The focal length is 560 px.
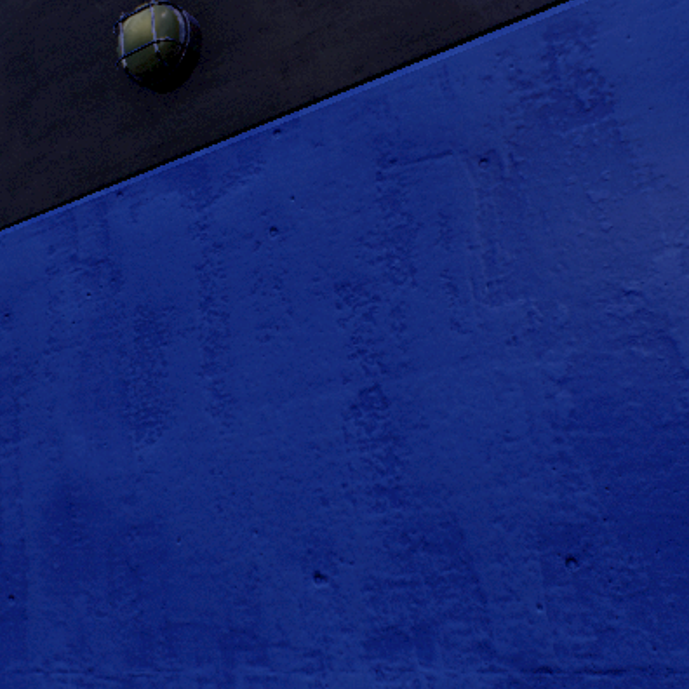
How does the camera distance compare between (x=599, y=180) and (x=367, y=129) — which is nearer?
(x=599, y=180)

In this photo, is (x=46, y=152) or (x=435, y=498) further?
(x=46, y=152)

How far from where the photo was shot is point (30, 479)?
11.1ft

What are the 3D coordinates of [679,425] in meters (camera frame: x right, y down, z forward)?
(1.13, 0.27, 1.80)

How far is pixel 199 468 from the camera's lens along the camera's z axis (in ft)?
9.24

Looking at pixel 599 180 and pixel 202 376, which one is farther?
pixel 202 376

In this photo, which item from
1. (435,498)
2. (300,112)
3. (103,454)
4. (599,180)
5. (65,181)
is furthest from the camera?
(65,181)

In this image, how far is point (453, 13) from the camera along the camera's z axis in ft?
7.23

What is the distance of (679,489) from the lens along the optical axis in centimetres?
180

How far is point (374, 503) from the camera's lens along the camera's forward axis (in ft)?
7.74

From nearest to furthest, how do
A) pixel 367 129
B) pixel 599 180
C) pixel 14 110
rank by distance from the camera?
pixel 599 180 < pixel 367 129 < pixel 14 110

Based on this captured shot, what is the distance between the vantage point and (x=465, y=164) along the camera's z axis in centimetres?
218

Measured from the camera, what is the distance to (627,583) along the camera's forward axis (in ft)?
6.19

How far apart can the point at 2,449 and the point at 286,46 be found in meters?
2.73

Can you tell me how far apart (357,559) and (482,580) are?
20.5 inches

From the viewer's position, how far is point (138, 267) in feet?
10.1

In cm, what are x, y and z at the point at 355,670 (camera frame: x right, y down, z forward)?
(7, 126, 239)

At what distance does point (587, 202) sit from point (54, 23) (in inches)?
136

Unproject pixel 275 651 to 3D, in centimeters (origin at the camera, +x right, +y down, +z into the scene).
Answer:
(-26, 126, 258)

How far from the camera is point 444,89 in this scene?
222 cm

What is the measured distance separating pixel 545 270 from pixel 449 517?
101 centimetres

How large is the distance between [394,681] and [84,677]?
1.67 metres

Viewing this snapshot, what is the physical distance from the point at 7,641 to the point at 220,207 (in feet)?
8.33
